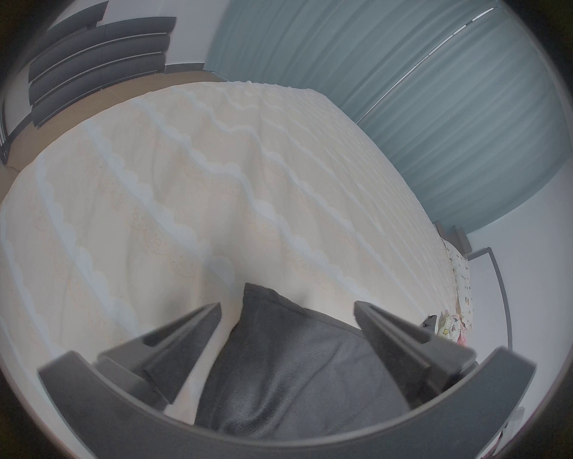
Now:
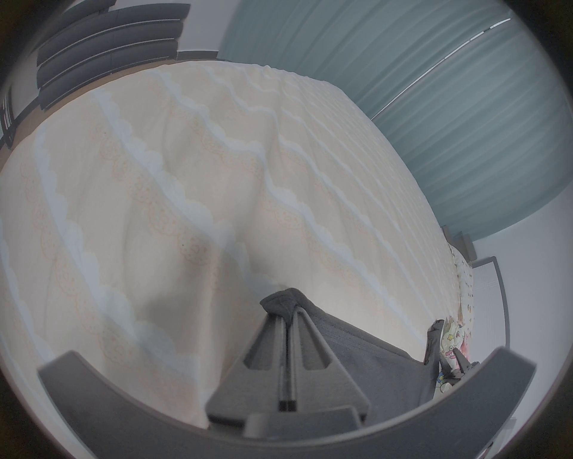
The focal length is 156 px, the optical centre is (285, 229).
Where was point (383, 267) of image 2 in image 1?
[363, 270]
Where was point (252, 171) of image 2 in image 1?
[230, 193]
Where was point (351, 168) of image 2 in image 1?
[330, 176]
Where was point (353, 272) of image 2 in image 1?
[329, 276]
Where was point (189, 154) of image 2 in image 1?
[175, 182]
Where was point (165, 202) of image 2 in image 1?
[157, 227]
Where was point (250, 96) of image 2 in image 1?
[230, 117]
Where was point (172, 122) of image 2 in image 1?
[158, 153]
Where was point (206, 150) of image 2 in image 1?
[189, 178]
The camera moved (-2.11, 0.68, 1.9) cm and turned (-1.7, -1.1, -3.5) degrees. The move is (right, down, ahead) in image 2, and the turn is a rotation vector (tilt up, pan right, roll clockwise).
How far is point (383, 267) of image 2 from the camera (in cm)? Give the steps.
Same point in image 1: (363, 270)
Lens distortion: too large to triangulate
Depth ≈ 18.9 cm
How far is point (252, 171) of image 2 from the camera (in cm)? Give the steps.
Same point in image 1: (230, 193)
Lens distortion: small
Without the rotation = (230, 193) rotated by (1.7, 1.1, 3.5) degrees = (235, 185)
Parallax in x = 235 - 252 = -17 px
Pixels from centre = 235 - 285 = -50 px
Depth = (focal length · move right - pixels from centre · move ahead) / parallax = (156 · (-2.11) - (-50) · 1.9) / (-17) = (-329.16 - (-95)) / (-17) = -234.16 / (-17) = 13.8 cm
